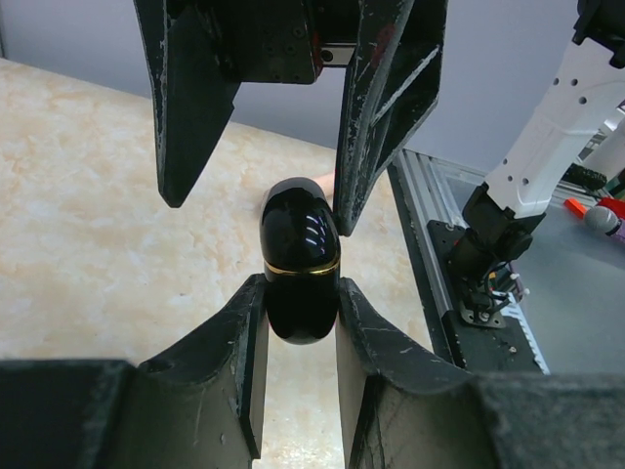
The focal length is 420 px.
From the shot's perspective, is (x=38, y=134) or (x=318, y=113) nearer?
(x=38, y=134)

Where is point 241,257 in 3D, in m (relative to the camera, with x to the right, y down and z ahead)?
(-0.087, 0.028, 0.516)

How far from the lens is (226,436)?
0.065 m

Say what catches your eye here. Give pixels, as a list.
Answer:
- gold band [302, 272]

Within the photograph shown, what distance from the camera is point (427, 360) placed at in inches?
3.20

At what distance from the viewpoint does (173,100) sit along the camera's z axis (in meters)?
0.154

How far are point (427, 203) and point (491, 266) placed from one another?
19.1 cm

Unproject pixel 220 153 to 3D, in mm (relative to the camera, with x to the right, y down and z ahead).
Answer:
(-142, -124, 646)

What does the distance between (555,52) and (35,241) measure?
835mm

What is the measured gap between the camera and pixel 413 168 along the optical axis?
815 millimetres

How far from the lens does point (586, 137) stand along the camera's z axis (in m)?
0.440

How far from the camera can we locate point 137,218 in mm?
503

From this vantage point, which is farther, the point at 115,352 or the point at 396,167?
the point at 396,167

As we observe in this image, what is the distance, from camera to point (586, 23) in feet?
1.265

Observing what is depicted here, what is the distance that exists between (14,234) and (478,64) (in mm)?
742

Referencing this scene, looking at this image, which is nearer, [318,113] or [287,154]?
[287,154]

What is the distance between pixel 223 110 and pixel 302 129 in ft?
2.073

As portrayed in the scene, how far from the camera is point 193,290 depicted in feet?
1.505
